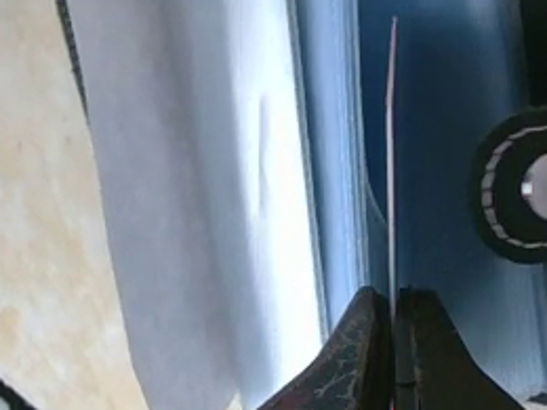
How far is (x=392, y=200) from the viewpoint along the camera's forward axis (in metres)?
0.167

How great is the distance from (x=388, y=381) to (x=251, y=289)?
9.2cm

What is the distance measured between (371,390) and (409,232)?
0.074 meters

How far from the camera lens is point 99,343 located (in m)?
0.309

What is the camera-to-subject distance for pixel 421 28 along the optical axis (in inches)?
6.43

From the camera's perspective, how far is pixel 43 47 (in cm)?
28.2

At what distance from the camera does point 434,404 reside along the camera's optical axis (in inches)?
3.65

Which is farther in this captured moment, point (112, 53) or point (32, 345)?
point (32, 345)

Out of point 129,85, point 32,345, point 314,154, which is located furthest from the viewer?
point 32,345

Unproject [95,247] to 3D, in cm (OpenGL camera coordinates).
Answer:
(-5.3, -1.3, -29.2)

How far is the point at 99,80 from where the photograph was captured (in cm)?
21.6

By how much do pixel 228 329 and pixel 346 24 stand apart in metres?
0.078

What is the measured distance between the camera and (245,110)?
0.602 ft

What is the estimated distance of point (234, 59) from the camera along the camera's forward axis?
0.183m

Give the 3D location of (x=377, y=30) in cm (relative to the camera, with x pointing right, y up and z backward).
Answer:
(2.0, 3.2, -16.8)

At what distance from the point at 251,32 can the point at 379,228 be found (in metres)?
0.045

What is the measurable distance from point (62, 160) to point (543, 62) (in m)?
0.180

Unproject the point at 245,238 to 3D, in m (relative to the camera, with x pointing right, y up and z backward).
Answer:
(-0.005, -0.007, -0.194)

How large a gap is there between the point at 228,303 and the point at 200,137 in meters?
0.037

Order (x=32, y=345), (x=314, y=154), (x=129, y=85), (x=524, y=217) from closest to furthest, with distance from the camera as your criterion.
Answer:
(x=524, y=217) < (x=314, y=154) < (x=129, y=85) < (x=32, y=345)

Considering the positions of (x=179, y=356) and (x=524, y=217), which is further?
(x=179, y=356)

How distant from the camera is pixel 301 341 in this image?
0.189 meters

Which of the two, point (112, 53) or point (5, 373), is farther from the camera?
point (5, 373)
